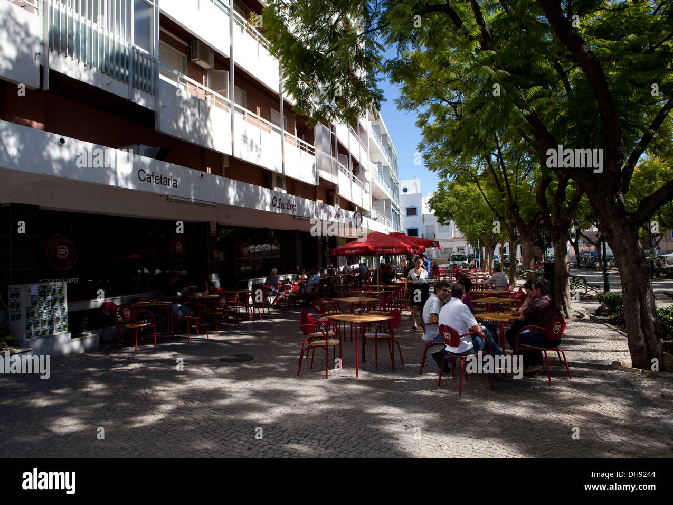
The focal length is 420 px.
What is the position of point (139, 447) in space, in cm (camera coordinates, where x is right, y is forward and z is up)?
(-198, 424, -195)

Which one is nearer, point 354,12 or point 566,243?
point 354,12

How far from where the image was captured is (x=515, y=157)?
12.8 m

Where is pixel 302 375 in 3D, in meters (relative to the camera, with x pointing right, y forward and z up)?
(-0.55, 6.87, -2.00)

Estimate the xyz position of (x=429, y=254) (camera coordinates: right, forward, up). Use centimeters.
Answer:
(1649, 7472, -33)

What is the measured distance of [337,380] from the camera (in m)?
6.59

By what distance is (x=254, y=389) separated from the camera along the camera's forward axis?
6140 millimetres

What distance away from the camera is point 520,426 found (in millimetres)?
4633

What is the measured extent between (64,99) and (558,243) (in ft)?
42.7

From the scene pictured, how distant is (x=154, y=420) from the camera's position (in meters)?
4.94

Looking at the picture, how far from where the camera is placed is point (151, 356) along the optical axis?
8.25 m

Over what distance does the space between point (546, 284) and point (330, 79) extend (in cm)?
625

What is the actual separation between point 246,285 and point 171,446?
1236cm

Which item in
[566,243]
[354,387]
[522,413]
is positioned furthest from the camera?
[566,243]

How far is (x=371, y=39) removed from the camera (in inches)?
359

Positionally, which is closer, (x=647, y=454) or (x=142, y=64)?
(x=647, y=454)

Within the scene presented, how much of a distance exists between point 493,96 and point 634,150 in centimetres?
283

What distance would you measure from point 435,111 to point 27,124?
1078 cm

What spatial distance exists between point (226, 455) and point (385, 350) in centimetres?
513

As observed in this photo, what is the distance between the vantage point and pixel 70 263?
9.81 meters

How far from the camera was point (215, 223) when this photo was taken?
1402 cm

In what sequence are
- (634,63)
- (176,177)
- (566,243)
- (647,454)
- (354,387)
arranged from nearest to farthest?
(647,454) < (354,387) < (634,63) < (176,177) < (566,243)

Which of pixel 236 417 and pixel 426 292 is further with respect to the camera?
pixel 426 292
